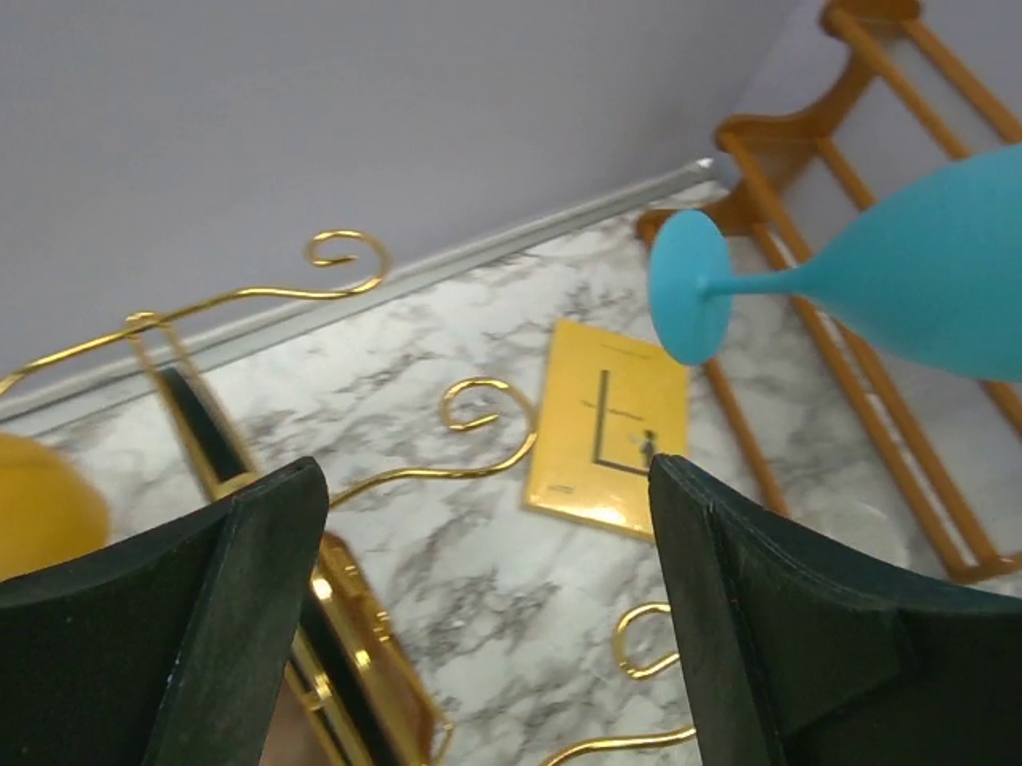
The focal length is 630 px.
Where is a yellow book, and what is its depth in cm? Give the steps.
Pixel: (615, 394)
Endpoints: (541, 412), (685, 450)
Span in the image = sqrt((685 - 541)^2 + (450 - 412)^2) = 149 px
Physical span: about 14.8 cm
Depth = focal length * physical span / span in the image = 630 * 14.8 / 149 = 62.6 cm
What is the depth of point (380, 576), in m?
0.50
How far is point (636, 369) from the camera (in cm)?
65.1
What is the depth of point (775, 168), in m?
0.70
